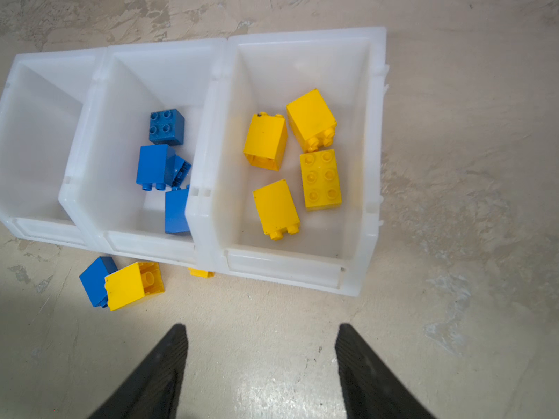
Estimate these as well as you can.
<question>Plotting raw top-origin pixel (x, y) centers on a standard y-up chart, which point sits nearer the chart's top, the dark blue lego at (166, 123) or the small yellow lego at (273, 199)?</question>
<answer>the small yellow lego</answer>
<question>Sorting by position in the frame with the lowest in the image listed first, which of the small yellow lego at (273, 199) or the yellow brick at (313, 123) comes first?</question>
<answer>the small yellow lego</answer>
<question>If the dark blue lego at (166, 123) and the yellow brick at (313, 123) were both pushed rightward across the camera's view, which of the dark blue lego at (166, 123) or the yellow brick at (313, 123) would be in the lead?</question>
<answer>the yellow brick</answer>
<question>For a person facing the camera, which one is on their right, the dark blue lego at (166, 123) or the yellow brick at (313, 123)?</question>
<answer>the dark blue lego</answer>
